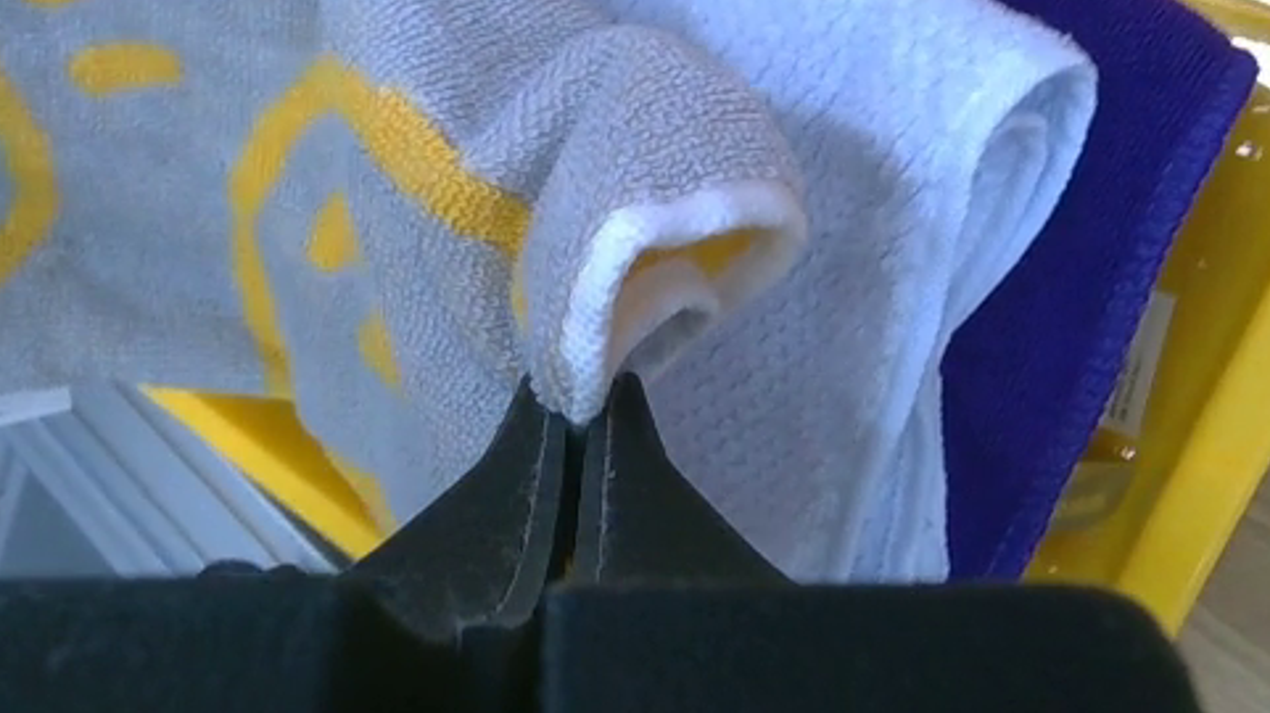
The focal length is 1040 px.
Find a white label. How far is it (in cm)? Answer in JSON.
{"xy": [1131, 426], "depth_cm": 20.5}
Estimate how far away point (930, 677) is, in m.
0.032
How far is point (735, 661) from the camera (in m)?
0.032
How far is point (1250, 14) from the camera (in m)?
0.207
